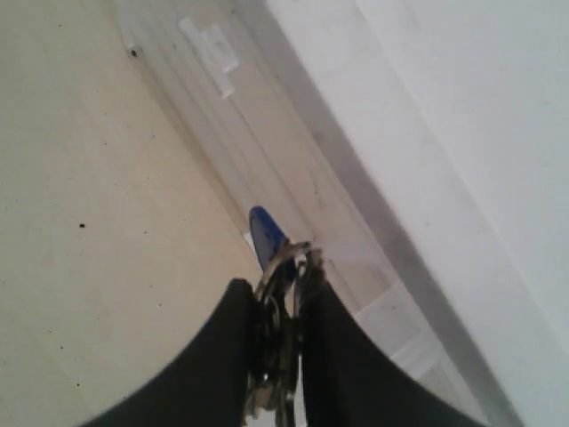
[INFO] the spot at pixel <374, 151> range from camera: 9.7 centimetres
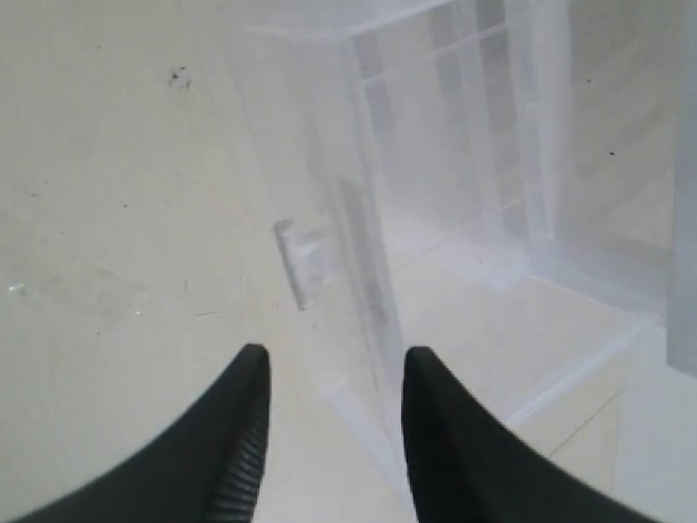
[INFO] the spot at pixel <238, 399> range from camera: 9.2 centimetres
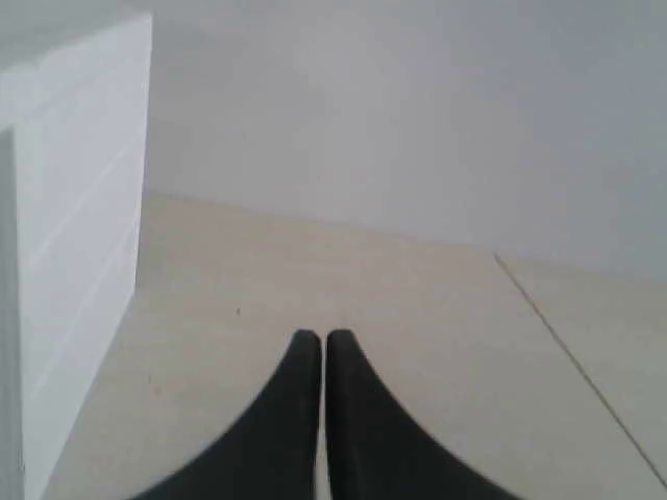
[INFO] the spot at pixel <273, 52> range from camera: 60.1 centimetres
